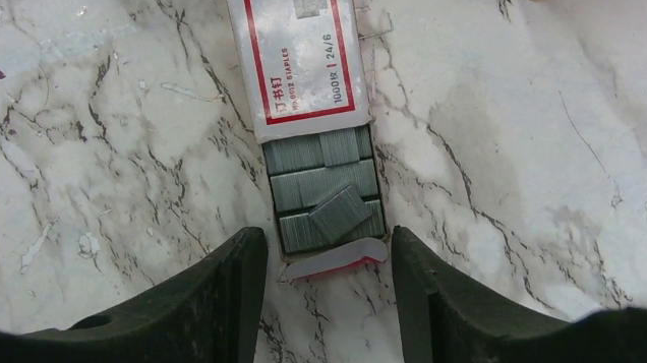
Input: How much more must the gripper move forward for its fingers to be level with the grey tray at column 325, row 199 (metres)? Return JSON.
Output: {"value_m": 0.005}
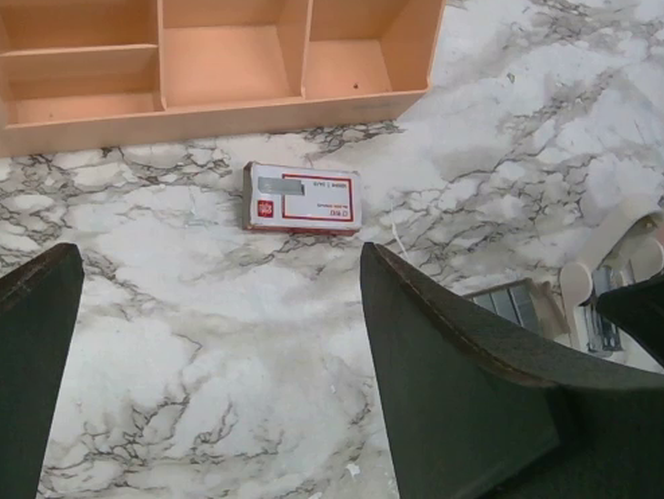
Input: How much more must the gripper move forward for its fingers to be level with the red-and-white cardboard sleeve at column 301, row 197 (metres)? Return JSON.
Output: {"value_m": 0.131}
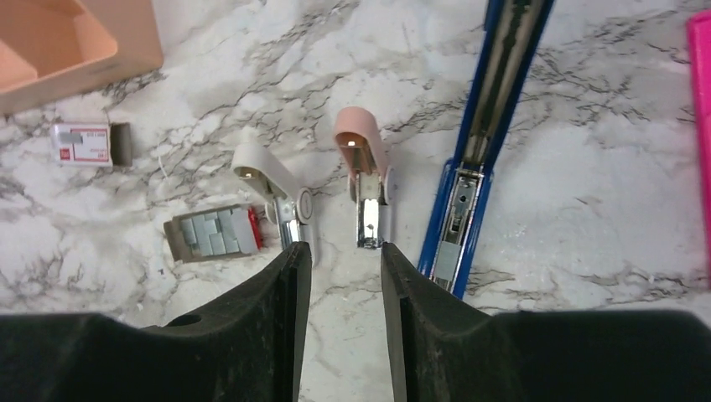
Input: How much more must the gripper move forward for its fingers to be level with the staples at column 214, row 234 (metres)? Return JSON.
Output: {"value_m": 0.090}
